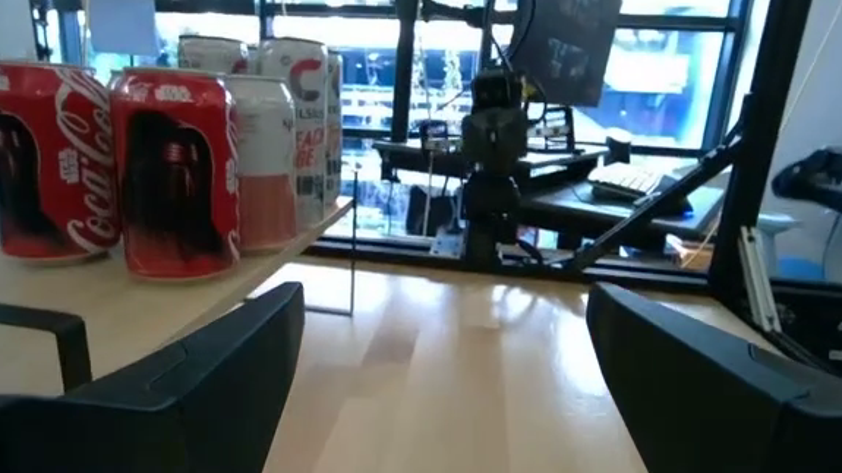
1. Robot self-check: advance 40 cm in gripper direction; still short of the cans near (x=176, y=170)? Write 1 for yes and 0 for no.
0
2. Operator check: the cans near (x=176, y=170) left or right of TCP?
left
